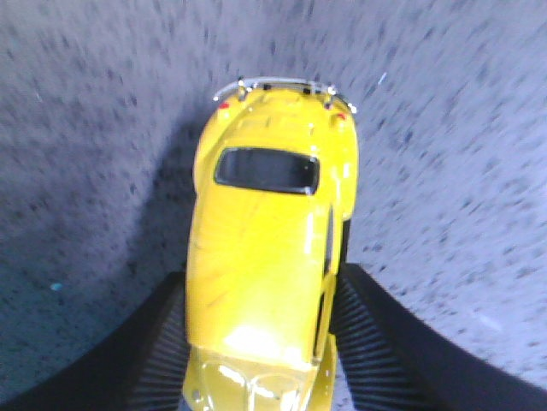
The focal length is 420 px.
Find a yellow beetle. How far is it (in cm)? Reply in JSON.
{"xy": [276, 167], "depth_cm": 10.1}
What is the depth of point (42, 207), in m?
0.166
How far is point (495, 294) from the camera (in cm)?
14.9
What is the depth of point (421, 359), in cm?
7.0
